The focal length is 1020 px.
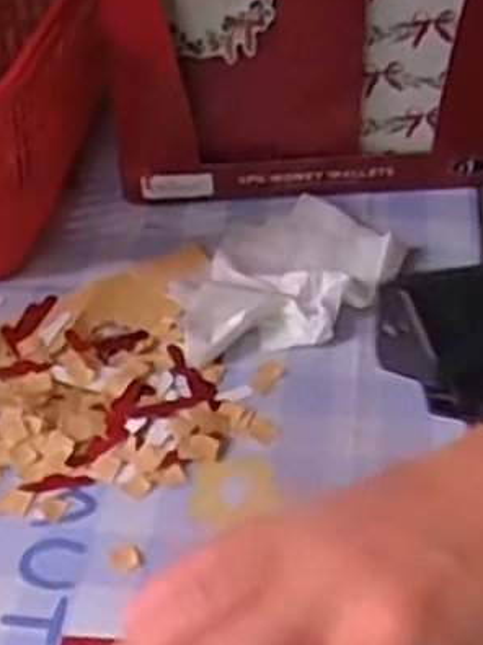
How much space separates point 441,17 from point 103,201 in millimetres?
198

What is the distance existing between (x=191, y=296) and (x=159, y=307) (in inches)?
0.98

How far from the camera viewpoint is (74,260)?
0.502m

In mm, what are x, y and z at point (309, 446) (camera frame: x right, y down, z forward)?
(27, 48, 412)

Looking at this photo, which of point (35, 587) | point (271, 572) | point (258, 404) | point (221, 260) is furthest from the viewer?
point (221, 260)

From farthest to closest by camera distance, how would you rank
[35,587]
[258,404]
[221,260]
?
[221,260] → [258,404] → [35,587]

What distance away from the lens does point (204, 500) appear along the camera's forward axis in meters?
0.394

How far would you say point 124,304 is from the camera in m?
0.471

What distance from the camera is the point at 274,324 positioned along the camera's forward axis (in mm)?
453

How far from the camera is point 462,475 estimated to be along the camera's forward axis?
289mm

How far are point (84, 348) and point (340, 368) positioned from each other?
11.0 centimetres

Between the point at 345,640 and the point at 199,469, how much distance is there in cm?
14.9

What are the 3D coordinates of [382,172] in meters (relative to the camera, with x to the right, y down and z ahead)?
(0.072, -0.076, 0.512)

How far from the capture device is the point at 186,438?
16.29 inches

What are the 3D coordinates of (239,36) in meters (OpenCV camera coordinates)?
(-0.001, -0.130, 0.453)

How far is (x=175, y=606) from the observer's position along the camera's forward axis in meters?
0.297

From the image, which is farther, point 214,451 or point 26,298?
point 26,298

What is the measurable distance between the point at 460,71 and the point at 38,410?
24.9 cm

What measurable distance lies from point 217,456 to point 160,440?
0.079ft

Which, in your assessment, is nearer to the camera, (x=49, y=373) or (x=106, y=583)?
(x=106, y=583)

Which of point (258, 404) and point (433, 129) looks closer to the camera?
point (258, 404)

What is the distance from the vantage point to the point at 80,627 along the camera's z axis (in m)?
0.363

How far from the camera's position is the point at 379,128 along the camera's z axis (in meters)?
0.496
